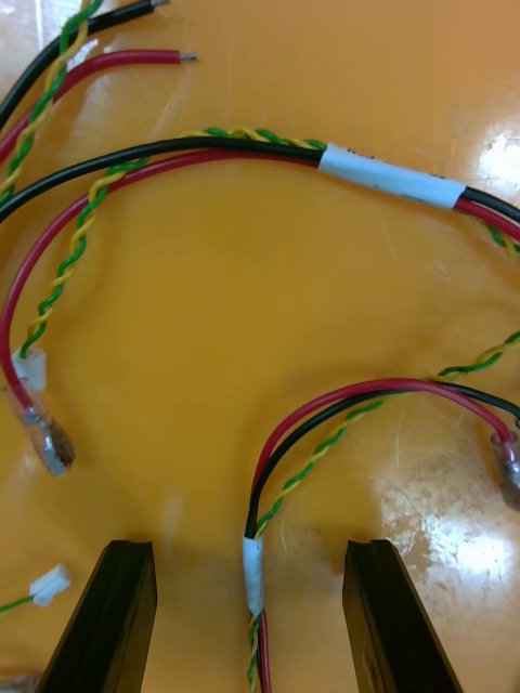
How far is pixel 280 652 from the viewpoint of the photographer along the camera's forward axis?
0.114 m

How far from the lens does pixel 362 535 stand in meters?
0.102

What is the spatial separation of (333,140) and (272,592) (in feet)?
0.341

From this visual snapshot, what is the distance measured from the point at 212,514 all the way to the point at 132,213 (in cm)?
6.8

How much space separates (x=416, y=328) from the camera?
8.4 centimetres

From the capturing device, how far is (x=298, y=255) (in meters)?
0.079

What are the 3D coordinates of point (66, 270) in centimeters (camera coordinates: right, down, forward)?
(-3.3, -1.4, 7.6)

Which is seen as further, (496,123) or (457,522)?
(457,522)

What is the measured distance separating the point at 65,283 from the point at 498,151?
0.266 ft

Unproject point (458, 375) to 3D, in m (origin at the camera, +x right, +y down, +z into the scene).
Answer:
(0.042, 0.006, 0.086)

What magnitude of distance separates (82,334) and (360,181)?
5.9cm

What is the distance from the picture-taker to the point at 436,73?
0.228ft

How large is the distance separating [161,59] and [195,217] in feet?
0.082

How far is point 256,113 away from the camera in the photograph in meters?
0.071

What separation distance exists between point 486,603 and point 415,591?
0.040 meters

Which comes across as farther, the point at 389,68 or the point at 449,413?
the point at 449,413

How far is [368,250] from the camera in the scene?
0.258 ft

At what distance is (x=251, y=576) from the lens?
10.1 cm

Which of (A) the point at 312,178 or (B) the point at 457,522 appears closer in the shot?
(A) the point at 312,178

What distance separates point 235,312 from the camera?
3.26 inches

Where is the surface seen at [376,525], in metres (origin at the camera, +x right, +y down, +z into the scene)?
(0.030, 0.042, 0.100)
